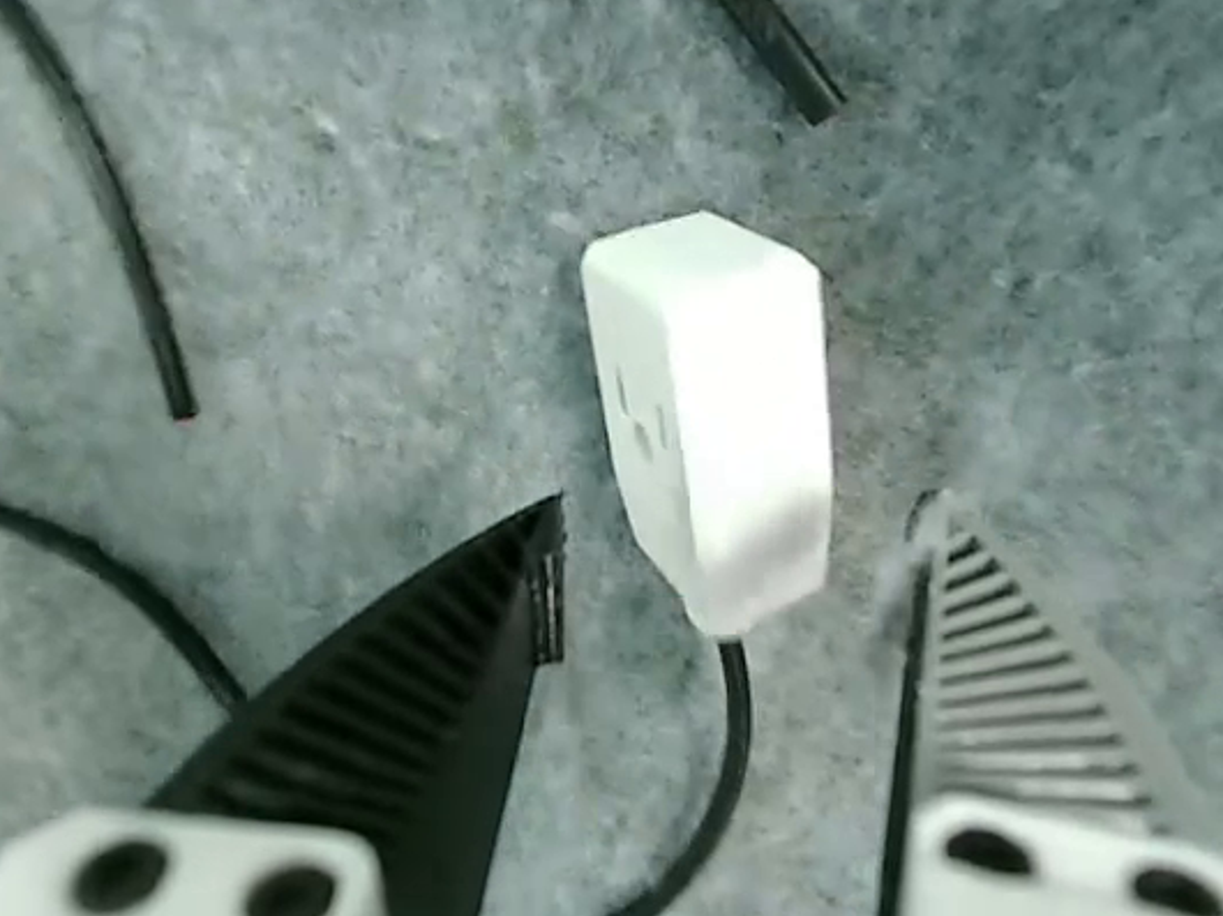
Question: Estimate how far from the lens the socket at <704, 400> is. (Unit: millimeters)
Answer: 118 millimeters.

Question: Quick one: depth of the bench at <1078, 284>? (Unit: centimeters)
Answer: 14.2 centimeters.

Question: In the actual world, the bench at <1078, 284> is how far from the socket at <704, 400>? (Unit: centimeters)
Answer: 6.0 centimeters.

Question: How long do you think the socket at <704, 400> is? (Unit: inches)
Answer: 2.1 inches.

